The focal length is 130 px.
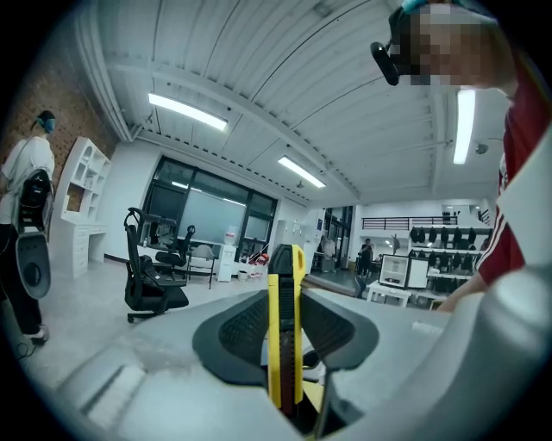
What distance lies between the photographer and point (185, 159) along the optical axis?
100.21 inches

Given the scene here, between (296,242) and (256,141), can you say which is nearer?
(256,141)

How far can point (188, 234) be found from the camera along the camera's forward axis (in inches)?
91.19

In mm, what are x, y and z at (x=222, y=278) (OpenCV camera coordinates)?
(-1262, 1218, 2657)

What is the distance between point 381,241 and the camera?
5.197 m

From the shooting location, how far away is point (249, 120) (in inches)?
65.63

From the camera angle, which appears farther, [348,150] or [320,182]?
[320,182]

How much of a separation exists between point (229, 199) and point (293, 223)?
1933mm

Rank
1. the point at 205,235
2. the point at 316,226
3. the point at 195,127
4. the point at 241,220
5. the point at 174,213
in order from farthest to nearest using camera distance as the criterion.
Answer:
the point at 316,226 → the point at 241,220 → the point at 205,235 → the point at 174,213 → the point at 195,127

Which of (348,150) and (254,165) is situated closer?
(348,150)

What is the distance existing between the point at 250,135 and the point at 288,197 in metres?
2.373

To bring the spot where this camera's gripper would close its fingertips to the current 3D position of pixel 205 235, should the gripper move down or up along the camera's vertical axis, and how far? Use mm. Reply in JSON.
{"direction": "down", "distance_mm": 233}

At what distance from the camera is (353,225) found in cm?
547.4

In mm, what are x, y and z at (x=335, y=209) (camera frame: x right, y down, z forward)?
(2329, -606, 5105)

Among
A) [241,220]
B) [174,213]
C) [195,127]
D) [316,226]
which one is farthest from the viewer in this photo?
[316,226]

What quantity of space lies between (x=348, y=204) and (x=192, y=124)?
13.837ft

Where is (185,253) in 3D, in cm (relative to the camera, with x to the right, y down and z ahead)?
(-186.1, 58.0, 221.1)

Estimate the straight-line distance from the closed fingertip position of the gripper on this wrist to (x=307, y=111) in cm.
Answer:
203.1

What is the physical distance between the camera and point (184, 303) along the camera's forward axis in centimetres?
92.0

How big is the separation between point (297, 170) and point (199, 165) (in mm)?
2429

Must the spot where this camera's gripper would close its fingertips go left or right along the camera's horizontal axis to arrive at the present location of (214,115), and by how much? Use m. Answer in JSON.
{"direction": "left", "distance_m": 0.832}

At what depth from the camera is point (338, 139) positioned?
1.733 meters

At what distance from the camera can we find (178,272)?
227.0cm

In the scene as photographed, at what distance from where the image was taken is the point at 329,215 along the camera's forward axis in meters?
5.113

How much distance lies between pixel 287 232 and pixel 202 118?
3123 mm

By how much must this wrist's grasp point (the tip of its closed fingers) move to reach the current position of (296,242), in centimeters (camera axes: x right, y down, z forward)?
(49.2, 48.7, 371.4)

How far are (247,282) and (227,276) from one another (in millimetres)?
539
